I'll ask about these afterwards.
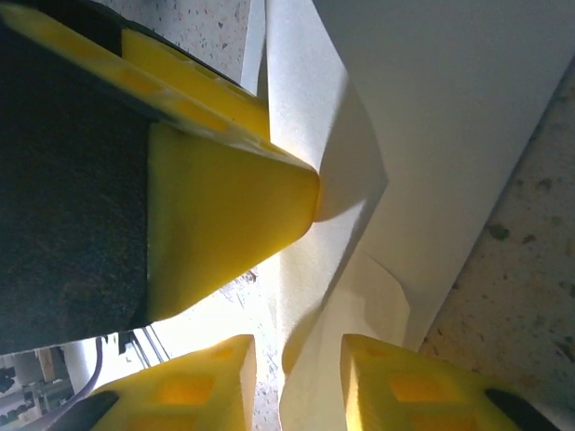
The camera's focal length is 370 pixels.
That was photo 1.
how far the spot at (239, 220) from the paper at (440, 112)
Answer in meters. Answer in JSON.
{"estimate_m": 0.049}
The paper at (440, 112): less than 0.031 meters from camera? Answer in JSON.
{"estimate": false}
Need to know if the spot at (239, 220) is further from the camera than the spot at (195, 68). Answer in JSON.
{"estimate": false}
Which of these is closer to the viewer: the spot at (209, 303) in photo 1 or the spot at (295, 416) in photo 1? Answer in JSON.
{"estimate": "spot at (295, 416) in photo 1"}
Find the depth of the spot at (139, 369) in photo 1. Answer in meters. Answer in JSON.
{"estimate_m": 0.312}
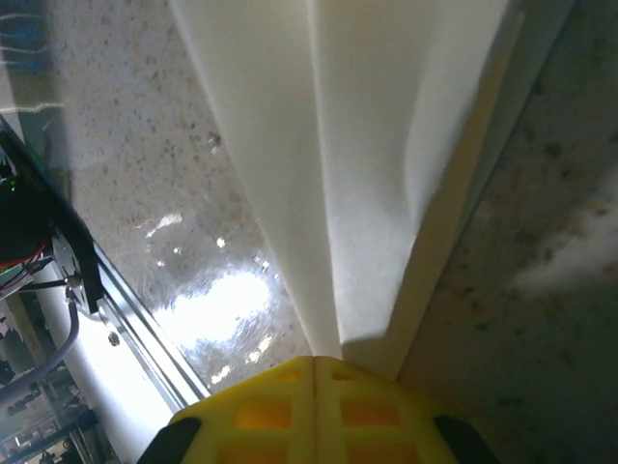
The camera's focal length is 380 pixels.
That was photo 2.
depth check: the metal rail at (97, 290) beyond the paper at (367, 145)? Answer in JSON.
{"estimate": true}
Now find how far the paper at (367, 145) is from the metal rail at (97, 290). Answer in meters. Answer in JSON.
{"estimate_m": 0.271}
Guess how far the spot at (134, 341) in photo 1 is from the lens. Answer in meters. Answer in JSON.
{"estimate_m": 0.307}
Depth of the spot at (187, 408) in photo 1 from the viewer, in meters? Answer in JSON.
{"estimate_m": 0.060}
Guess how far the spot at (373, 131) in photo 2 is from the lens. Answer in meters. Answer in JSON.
{"estimate_m": 0.065}
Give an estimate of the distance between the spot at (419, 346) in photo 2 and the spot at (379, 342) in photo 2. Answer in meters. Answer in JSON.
{"estimate_m": 0.009}
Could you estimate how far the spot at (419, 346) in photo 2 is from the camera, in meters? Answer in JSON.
{"estimate_m": 0.075}
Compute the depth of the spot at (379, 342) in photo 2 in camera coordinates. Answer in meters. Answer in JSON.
{"estimate_m": 0.080}
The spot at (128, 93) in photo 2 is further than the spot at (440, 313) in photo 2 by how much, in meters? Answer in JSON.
{"estimate_m": 0.063}
